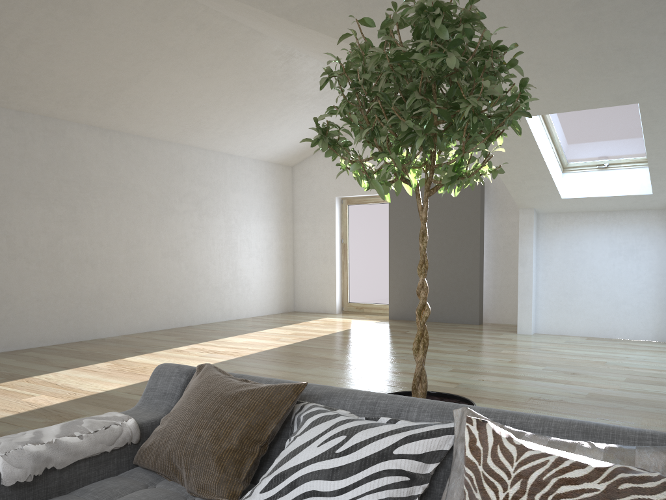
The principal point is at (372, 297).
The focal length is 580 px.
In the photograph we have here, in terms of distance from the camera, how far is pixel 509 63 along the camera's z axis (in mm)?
2038

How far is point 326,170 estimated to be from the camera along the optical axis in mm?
10650

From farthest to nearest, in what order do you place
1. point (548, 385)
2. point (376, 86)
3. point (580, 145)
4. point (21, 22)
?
point (580, 145) → point (21, 22) → point (548, 385) → point (376, 86)

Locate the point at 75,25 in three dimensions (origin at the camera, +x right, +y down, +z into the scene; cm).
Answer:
(-292, -268, 567)

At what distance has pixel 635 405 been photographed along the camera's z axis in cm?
422

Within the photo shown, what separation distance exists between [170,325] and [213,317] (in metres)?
0.87

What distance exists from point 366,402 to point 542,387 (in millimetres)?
3397

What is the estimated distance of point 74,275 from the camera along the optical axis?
733 cm

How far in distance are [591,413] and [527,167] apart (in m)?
3.62

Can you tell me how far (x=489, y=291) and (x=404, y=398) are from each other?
7.72 metres

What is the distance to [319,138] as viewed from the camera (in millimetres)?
2020

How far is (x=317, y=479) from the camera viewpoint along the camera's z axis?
4.76 feet

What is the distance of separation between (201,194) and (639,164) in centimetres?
628

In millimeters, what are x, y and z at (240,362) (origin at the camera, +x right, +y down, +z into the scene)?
(-1361, 666, 5922)

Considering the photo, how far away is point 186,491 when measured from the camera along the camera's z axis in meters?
1.74

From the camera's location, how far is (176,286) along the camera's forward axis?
8.73 metres

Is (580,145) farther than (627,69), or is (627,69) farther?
(580,145)

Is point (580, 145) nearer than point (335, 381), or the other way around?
point (335, 381)

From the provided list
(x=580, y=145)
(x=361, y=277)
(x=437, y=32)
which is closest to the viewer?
(x=437, y=32)

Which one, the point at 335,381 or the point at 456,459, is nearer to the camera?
the point at 456,459

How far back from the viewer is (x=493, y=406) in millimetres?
4211

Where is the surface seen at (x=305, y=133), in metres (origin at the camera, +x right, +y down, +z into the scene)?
(-1.14, -2.79, 9.77)

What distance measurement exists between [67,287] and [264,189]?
4064 millimetres
